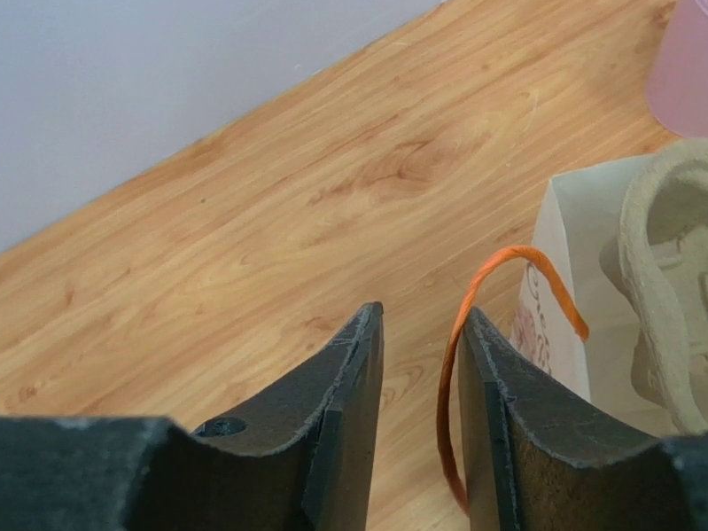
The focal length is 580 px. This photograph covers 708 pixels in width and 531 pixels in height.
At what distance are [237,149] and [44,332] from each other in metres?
0.247

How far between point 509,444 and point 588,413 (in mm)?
20

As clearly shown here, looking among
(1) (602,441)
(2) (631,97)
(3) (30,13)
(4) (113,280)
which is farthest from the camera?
(4) (113,280)

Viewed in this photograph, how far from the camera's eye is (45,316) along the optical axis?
57.4cm

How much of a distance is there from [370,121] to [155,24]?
0.673ft

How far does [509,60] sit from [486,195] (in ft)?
0.499

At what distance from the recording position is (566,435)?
6.9 centimetres

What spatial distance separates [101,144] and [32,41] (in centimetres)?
12.1

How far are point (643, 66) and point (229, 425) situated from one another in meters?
0.578

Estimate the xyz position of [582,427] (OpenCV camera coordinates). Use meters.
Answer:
(0.030, 0.021, 0.072)

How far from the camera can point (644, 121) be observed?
1.657 ft

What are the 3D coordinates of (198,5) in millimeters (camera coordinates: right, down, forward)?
(-125, -213, 481)

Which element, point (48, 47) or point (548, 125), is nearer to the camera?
point (48, 47)

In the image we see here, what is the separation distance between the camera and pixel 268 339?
0.517 meters

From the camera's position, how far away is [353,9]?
554 millimetres

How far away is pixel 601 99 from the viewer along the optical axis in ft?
1.712

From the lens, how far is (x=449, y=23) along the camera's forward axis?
589mm

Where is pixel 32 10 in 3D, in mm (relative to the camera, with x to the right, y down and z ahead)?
(-226, -181, 428)

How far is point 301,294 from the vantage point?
20.61 inches

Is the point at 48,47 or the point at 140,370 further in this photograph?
the point at 140,370

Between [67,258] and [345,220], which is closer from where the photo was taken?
[345,220]

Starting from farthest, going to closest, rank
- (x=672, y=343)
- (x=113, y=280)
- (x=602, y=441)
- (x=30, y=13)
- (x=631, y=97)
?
1. (x=113, y=280)
2. (x=631, y=97)
3. (x=30, y=13)
4. (x=672, y=343)
5. (x=602, y=441)

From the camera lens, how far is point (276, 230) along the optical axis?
551 mm
